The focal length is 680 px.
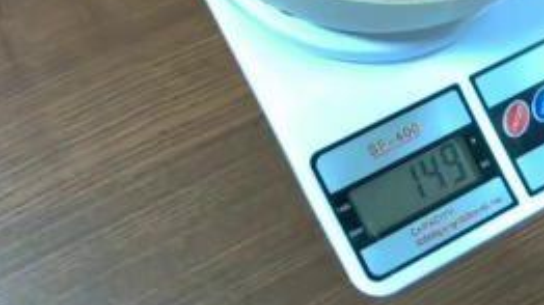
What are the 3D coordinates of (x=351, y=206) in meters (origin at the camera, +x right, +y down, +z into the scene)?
(0.031, 0.021, 0.262)

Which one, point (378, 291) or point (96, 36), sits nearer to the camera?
point (378, 291)

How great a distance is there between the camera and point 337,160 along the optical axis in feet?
0.867

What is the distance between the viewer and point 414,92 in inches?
10.50

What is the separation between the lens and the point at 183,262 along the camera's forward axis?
0.282 metres

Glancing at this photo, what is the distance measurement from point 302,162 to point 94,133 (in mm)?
88

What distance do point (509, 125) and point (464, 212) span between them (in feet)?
0.135

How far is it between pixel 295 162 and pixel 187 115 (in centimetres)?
5.6

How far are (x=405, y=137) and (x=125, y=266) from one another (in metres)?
0.121

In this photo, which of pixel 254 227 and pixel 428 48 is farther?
pixel 254 227

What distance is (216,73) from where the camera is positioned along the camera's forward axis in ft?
0.977

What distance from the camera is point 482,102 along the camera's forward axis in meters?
0.265

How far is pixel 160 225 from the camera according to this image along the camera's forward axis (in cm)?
28.6

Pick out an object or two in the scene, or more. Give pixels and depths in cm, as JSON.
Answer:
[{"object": "display", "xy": [422, 173], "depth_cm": 26.3}]

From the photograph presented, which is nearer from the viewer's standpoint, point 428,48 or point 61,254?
point 428,48

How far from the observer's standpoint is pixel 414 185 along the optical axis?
0.861 feet

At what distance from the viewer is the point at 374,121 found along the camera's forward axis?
0.266m

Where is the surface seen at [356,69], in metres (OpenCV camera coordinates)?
(0.034, -0.033, 0.269)
